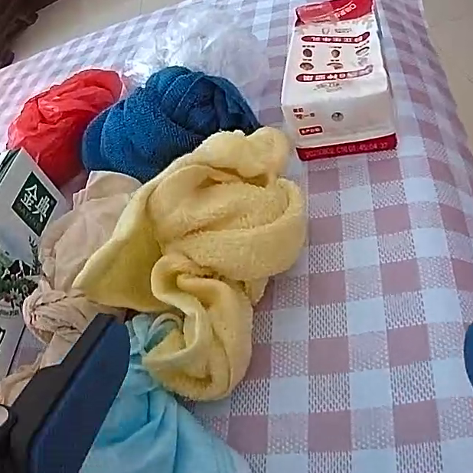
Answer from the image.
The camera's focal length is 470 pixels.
**Question:** For a 0.9 inches opening, is the red-and-white tissue pack narrow enough?
**Answer:** No

**Question:** Which is nearest the camera out of the red-and-white tissue pack and the light blue face mask?
**Answer:** The light blue face mask

**Question:** Which lies at a shorter distance from the camera: the yellow towel at (213, 245) or the blue towel at (167, 115)?
**Answer:** The yellow towel

